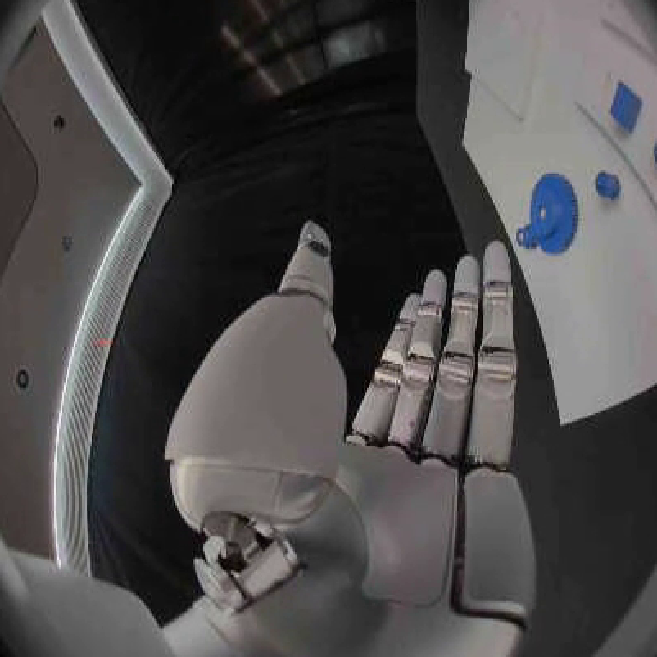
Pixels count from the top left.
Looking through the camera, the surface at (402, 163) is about 0.876 m away.
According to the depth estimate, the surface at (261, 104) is 1.096 m from the camera.
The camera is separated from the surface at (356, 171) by 0.931 m.
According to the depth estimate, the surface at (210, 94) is 1.017 m from the camera.
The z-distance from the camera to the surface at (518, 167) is 0.160 m.
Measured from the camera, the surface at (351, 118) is 1.071 m away.
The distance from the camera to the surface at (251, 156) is 1.217 m.
